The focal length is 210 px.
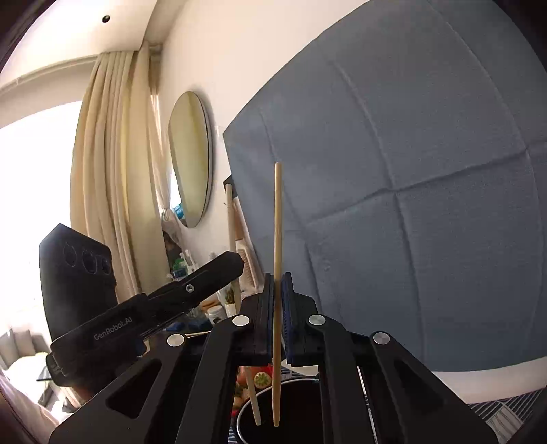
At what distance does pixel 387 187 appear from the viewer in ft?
0.824

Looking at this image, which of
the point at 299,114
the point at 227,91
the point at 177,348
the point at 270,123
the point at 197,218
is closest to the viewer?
the point at 177,348

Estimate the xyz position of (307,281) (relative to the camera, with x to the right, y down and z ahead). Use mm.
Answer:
(69, 110, 415)

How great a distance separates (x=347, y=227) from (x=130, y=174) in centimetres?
109.1

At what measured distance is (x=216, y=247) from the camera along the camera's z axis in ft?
2.363

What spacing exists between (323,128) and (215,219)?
18.83 inches

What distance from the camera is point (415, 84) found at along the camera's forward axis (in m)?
0.177

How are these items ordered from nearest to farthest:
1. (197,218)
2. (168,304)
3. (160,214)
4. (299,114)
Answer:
1. (168,304)
2. (299,114)
3. (197,218)
4. (160,214)

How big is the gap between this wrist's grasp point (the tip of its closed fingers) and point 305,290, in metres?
0.319

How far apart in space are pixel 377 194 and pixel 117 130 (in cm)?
122.1

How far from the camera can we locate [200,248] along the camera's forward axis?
2.786ft

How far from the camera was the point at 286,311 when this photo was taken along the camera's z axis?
0.298 ft

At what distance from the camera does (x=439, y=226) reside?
8.00 inches

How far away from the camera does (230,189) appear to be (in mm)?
574

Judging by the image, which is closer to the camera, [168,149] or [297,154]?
[297,154]

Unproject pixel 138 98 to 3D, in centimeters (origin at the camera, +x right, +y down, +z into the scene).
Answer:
(-88.1, -84.6, 97.4)

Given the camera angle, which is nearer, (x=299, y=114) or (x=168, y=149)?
(x=299, y=114)

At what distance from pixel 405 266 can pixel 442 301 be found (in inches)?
3.14

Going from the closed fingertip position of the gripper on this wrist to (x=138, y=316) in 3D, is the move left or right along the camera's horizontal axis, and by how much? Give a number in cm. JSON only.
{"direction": "left", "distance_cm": 6.9}

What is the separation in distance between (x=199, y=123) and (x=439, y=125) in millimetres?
675

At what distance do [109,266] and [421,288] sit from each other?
37.7cm

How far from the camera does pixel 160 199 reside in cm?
106.9

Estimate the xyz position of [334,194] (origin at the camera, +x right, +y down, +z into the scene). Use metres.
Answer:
(0.098, -0.052, 0.324)

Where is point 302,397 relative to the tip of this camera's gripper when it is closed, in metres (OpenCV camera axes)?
(0.030, 0.142, 0.036)

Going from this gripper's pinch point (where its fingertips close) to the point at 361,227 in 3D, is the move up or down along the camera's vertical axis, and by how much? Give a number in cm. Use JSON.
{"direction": "up", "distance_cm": 3.6}

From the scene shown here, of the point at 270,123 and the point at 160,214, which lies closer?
the point at 270,123

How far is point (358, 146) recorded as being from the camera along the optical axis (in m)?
0.272
